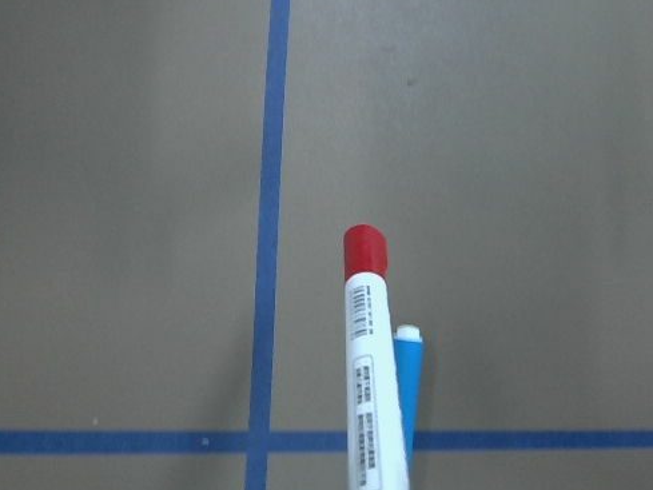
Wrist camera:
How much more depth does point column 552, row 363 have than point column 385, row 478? How much farther point column 552, row 363 is than point column 385, row 478 from the camera: 7.9 in.
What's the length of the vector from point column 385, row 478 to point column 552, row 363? The actual distance between point column 385, row 478 and point column 552, row 363 is close to 9.1 in.
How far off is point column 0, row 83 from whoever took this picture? In camera coordinates, point column 0, row 83 has a depth of 11.2 in.
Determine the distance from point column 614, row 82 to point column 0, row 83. distance from point column 614, row 82 to point column 0, row 83 is roughly 13.4 in
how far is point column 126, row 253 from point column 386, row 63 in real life distance from point column 386, row 63 to point column 126, row 253 is roughly 6.7 in
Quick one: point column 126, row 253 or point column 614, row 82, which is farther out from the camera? Of point column 614, row 82 and point column 126, row 253, the one with the larger depth is point column 614, row 82.
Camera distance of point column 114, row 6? The camera is separated from point column 114, row 6 by 11.8 in.
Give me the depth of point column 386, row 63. In camera coordinates, point column 386, row 63 has a depth of 13.3 in.
